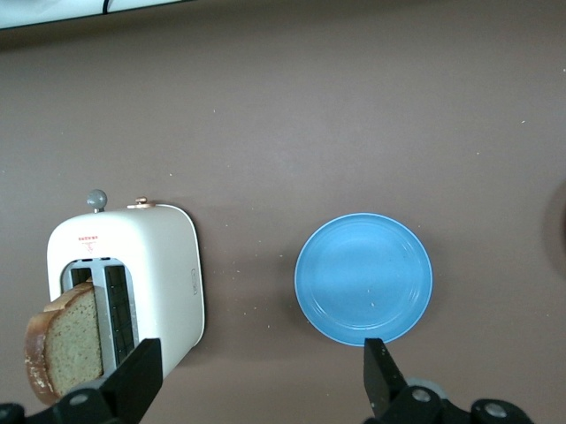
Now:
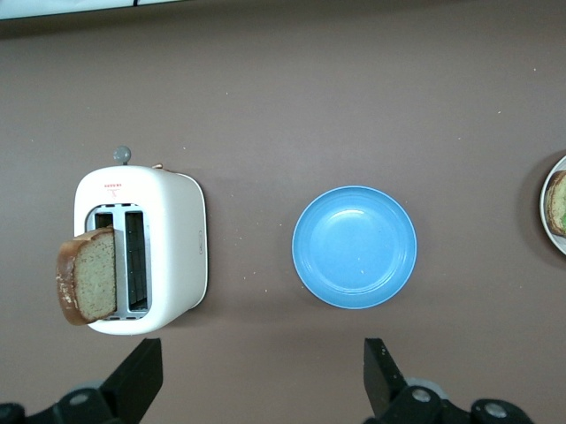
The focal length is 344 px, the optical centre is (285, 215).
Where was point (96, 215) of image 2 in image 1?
[73, 270]
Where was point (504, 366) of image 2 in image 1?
[530, 400]
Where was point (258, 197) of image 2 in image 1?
[255, 226]
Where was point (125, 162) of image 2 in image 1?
[101, 209]
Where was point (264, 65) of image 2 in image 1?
[255, 78]
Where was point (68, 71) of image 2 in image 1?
[36, 92]
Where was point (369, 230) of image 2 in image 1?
[378, 259]
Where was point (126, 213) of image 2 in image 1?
[106, 267]
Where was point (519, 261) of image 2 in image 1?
[546, 287]
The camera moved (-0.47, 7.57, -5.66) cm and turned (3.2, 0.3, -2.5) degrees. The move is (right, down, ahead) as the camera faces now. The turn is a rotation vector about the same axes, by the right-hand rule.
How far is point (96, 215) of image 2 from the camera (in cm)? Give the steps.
In image 1: (73, 270)
Lens distortion: small
Corrected for the turn = (73, 270) rotated by (-3.2, -0.3, 2.5) degrees = (66, 281)
Parallax in y = 281 - 215 = 66 px
Pixels from centre = 281 - 215 = 66 px
Depth = (focal length × move down - pixels from centre × move ahead) / parallax = (344 × 7.57 - 66 × (-5.66)) / 66 = (2604.08 - (-373.56)) / 66 = 2977.64 / 66 = 45.1 cm
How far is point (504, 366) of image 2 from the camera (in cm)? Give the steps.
In image 1: (530, 400)
Lens distortion: small
Corrected for the turn = (530, 400) rotated by (-3.2, -0.3, 2.5) degrees = (526, 436)
Parallax in y = 436 - 366 = 70 px
Pixels from centre = 436 - 215 = 221 px
Depth = (focal length × move down - pixels from centre × move ahead) / parallax = (344 × 7.57 - 221 × (-5.66)) / 70 = (2604.08 - (-1250.86)) / 70 = 3854.94 / 70 = 55.1 cm
